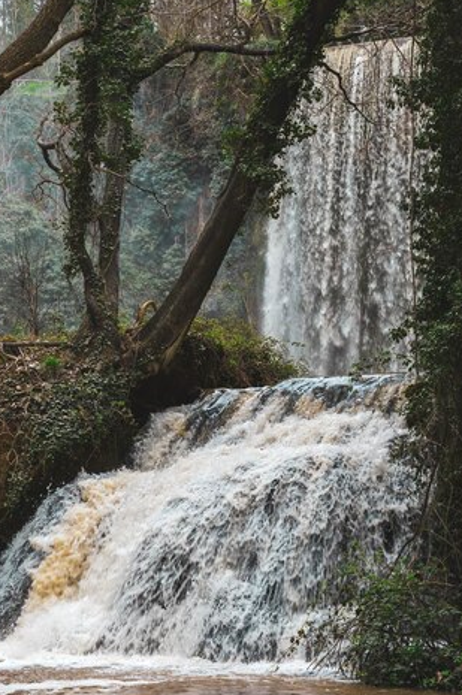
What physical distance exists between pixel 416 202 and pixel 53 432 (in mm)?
5919

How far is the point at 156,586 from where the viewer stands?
10.1m

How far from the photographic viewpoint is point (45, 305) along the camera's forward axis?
108ft

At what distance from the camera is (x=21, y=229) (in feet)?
117

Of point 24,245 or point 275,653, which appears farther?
point 24,245

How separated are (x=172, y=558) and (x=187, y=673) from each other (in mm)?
2272

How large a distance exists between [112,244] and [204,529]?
21.7ft

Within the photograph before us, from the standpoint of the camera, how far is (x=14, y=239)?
35.4 m

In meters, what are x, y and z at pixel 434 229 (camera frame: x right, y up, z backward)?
(1.78, 1.03, -9.56)

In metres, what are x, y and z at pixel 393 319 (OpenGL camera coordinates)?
(3.24, 0.56, -21.64)

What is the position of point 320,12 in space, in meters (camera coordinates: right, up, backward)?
(1.13, 4.20, -13.77)

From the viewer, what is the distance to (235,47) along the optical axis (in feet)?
50.5

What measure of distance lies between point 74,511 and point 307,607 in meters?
4.24

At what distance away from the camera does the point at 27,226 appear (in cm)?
3572

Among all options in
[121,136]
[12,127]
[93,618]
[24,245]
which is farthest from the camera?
[12,127]

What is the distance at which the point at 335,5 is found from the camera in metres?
13.7

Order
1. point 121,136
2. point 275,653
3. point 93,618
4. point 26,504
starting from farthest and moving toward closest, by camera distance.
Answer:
point 121,136 → point 26,504 → point 93,618 → point 275,653

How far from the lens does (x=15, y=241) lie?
35.3m

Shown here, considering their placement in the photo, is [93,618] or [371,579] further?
[93,618]

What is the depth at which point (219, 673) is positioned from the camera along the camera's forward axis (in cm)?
803

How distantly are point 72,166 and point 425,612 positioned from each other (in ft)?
29.4

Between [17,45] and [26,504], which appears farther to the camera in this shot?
[26,504]

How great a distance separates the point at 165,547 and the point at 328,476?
68.5 inches
